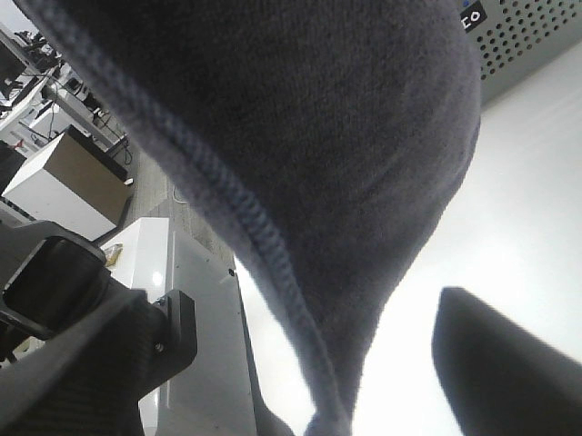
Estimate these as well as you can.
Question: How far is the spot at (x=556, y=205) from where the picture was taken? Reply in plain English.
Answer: It's roughly 36.0 centimetres from the lens.

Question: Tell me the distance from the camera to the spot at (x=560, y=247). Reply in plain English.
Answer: Roughly 33.7 centimetres from the viewpoint.

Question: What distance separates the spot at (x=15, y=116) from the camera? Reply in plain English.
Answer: Approximately 252.7 centimetres.

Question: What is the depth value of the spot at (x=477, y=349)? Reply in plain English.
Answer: 9.7 centimetres.

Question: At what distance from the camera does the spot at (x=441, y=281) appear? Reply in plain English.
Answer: Its depth is about 37.6 centimetres.

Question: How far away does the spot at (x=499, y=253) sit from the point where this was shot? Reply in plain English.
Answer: Approximately 36.2 centimetres.

